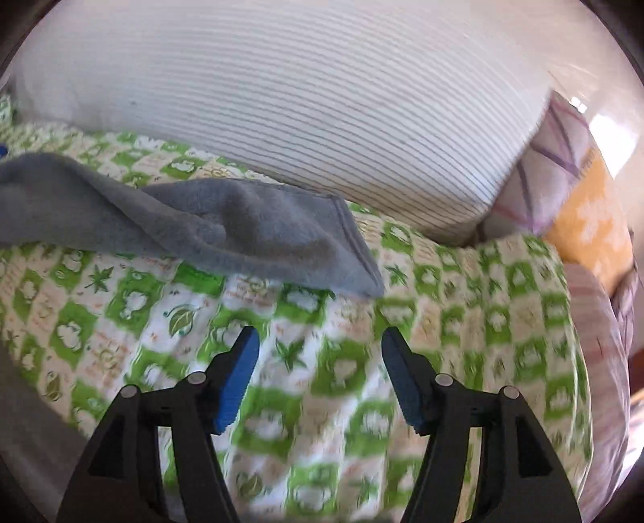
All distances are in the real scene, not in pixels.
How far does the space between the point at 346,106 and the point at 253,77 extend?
124mm

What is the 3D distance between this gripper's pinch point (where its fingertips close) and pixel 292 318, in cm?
6.5

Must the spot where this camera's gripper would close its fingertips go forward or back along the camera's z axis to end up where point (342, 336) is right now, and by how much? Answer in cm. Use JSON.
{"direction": "forward", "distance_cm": 6.7}

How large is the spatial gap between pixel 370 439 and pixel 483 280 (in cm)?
22.0

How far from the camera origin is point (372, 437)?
0.16 m

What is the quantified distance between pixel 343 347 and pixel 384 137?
251 millimetres

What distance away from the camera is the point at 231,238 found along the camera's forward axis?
0.633 ft

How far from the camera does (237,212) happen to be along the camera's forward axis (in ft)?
0.67

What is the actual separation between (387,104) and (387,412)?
32.7cm

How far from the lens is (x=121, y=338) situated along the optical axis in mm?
133

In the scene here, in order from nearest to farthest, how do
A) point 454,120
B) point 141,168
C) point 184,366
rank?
point 184,366, point 141,168, point 454,120

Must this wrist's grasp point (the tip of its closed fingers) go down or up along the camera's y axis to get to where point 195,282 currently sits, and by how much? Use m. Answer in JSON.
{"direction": "up", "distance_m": 0.024}

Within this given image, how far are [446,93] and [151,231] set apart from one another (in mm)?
352

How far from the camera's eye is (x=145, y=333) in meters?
0.14

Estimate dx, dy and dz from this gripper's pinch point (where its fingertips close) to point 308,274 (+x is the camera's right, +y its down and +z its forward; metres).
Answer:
(-0.010, -0.031, 0.065)

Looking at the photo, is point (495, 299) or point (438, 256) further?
point (438, 256)

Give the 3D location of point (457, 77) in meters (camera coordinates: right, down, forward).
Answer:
(0.175, -0.240, 0.208)

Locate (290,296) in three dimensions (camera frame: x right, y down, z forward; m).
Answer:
(-0.024, 0.024, 0.200)

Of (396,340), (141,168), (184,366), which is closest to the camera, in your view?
(396,340)

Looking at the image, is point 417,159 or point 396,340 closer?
point 396,340

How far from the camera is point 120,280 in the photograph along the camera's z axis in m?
0.15

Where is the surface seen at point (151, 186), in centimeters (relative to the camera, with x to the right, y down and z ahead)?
(-15.8, -7.5, 18.5)

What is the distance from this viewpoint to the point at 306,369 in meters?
0.17

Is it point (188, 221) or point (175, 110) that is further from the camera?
point (175, 110)

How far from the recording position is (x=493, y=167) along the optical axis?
0.27 metres

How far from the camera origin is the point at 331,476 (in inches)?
5.19

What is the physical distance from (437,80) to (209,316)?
356 mm
